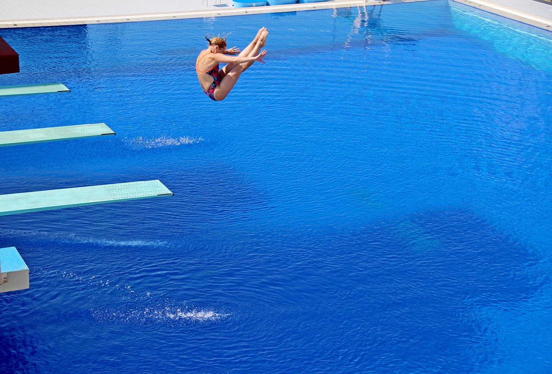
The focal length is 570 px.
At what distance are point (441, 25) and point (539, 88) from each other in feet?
18.4

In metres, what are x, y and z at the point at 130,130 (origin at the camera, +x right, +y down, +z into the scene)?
(-2.70, -1.04, 10.52)

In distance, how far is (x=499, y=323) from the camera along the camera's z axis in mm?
6488

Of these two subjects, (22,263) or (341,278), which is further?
(341,278)

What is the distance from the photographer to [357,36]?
1655cm

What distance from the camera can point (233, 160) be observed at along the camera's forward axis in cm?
965

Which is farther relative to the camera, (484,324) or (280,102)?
(280,102)

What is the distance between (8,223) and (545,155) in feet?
29.0

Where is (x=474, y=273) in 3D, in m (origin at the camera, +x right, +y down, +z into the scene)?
(2.52, 1.10, 7.22)

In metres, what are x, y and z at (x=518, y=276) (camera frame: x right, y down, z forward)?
(3.08, 1.14, 7.21)

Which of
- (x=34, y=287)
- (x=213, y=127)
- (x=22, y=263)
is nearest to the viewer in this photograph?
(x=22, y=263)

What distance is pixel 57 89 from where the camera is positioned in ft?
28.8

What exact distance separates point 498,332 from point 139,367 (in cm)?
392

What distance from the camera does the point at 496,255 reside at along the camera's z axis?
24.8ft

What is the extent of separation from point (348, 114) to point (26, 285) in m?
7.53

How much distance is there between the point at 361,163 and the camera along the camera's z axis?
969 centimetres

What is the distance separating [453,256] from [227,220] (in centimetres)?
312

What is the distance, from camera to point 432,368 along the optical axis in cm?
589

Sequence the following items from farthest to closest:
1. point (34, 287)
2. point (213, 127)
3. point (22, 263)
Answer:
point (213, 127) > point (34, 287) > point (22, 263)

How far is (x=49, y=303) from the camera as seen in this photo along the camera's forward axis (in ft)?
21.2

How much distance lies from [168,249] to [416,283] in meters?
3.18

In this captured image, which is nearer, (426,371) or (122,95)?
(426,371)

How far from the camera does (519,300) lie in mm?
6832
